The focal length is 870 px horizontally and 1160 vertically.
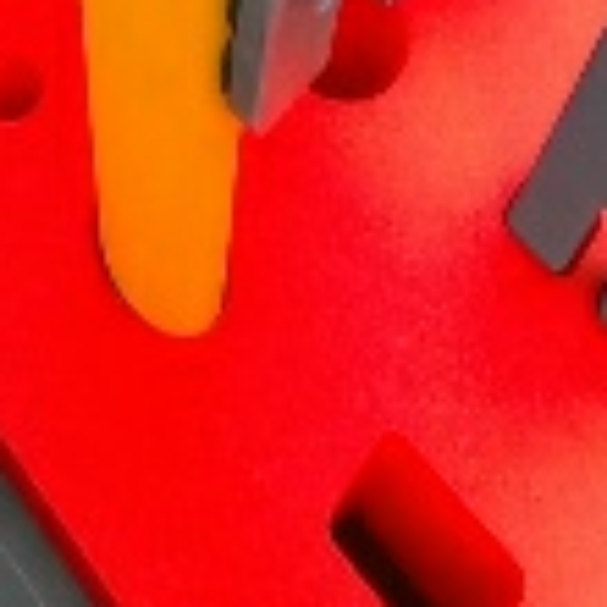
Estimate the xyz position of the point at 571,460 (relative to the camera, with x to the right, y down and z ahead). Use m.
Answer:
(0.055, 0.024, 0.202)

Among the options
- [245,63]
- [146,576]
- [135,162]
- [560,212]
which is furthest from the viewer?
[560,212]

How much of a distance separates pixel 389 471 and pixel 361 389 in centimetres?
1.9

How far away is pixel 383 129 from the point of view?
0.732ft

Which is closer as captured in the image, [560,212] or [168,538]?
[168,538]

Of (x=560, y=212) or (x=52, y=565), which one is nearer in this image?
(x=560, y=212)

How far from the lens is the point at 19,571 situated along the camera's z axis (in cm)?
22.3

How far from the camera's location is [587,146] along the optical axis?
0.614 ft

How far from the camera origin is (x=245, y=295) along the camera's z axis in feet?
0.667

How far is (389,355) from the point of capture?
0.203m

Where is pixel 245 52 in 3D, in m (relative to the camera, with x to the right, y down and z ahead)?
(-0.008, -0.027, 0.125)

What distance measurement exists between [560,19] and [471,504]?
0.105 meters

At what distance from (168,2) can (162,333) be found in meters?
0.082

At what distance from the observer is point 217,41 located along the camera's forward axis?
0.439 feet

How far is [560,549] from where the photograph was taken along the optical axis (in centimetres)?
19.5

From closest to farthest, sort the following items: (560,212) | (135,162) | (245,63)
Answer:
(245,63)
(135,162)
(560,212)

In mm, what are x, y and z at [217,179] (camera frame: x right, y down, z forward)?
(-16, -17, 162)

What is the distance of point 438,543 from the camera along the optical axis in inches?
8.33

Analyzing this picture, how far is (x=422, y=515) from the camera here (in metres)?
0.210

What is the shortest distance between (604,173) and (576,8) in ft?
0.230

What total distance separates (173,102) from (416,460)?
0.294ft

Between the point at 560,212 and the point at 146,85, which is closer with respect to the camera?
the point at 146,85

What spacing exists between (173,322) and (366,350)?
44mm
